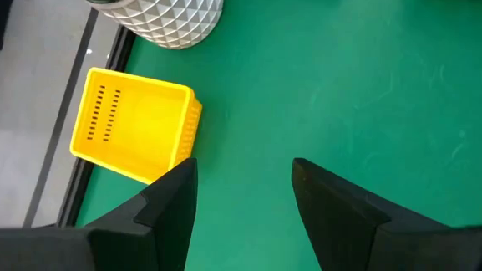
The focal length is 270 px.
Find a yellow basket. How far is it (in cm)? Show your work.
Location: (135, 128)
Edge pixels: (78, 113), (193, 141)
Size in pixels = √((193 − 78)² + (141 − 113)²) = 118 px
True size ≈ 15.2 cm
Distance = focal length × true size ÷ size in pixels = 270 × 15.2 ÷ 118 = 34.8 cm
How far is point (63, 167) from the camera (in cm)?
165.1
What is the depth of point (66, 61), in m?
1.706
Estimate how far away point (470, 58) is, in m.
0.251
